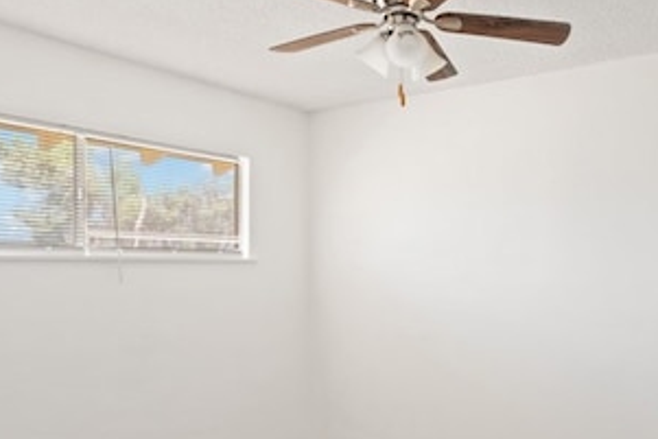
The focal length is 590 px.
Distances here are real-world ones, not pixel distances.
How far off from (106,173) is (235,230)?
0.83 m

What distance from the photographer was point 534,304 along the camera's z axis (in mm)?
3047

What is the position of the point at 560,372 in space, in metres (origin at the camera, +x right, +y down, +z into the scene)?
(1.22, 0.81, 2.91)

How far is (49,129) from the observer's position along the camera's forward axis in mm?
3101

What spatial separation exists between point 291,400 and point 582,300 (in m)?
2.06

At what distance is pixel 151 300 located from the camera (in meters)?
3.36

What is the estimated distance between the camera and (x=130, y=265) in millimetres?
3299

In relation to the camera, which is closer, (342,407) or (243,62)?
(243,62)

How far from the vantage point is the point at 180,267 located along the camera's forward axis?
3492 millimetres

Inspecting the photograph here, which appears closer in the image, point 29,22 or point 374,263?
point 29,22

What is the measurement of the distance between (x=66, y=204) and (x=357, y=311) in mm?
1686

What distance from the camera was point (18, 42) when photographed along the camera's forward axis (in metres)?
3.02

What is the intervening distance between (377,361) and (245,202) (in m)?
1.28

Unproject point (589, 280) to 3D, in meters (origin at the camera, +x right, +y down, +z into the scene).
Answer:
(1.34, 0.31, 2.84)

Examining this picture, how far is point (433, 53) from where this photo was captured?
2.04m

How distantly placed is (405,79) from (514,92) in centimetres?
61

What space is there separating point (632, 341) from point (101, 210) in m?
2.71

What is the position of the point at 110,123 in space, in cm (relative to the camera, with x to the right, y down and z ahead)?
(-101, -45, 329)

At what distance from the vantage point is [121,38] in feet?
10.0

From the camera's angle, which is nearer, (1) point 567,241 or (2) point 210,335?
(1) point 567,241

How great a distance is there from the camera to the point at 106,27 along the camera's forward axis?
9.64ft
